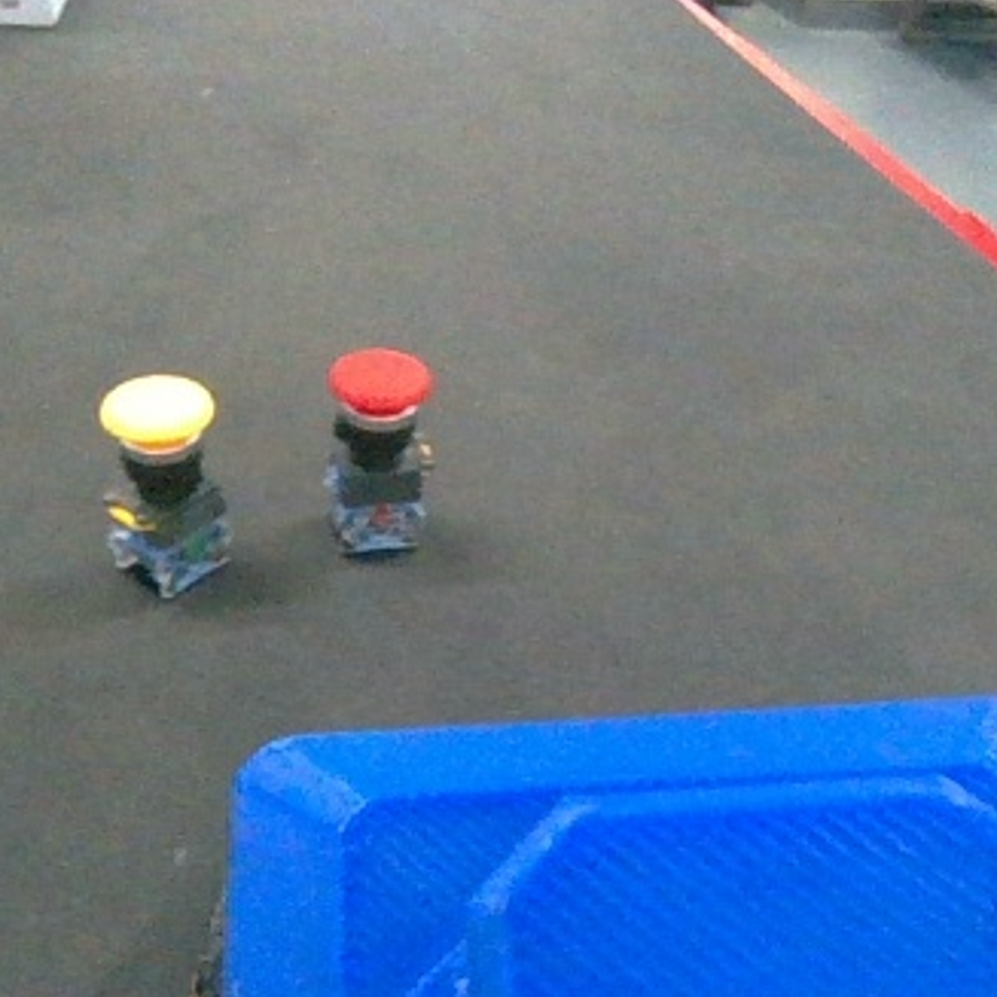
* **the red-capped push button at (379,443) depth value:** 0.470m
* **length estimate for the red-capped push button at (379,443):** 0.084m
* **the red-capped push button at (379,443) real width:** 0.037m
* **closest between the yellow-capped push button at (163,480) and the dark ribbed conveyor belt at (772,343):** the yellow-capped push button
